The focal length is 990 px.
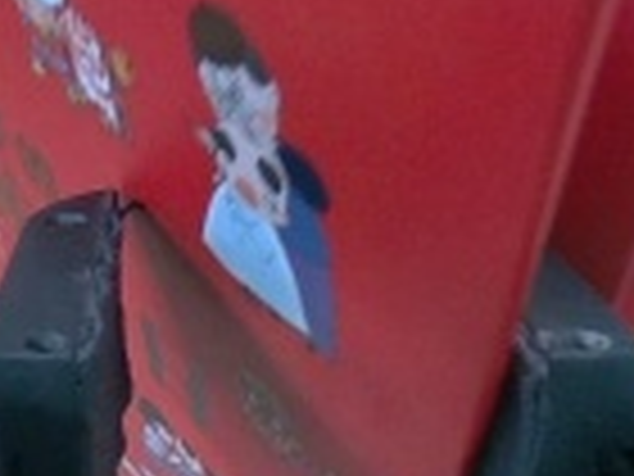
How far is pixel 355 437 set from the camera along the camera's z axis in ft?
0.306

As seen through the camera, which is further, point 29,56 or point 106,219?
point 29,56

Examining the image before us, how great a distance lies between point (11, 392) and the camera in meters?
0.073

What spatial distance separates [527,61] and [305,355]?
0.044 meters

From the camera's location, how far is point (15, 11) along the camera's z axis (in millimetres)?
112

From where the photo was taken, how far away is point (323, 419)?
0.316ft

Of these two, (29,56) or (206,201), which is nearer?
(206,201)

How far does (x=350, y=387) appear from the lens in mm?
89

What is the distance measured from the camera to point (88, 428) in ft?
0.245

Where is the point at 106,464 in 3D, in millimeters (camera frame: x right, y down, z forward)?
(-18, 19, 82)

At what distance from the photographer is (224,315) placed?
0.103 m

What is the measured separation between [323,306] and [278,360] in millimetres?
14

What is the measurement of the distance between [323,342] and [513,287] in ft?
0.084

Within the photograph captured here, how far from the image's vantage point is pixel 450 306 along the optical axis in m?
0.072

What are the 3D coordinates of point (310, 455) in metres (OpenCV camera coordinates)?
(-0.001, 0.023, 0.105)

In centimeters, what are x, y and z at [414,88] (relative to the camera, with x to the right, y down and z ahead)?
(0.6, -0.9, 6.3)

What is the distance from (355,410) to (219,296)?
0.019 m

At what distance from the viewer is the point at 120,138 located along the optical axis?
10.2cm
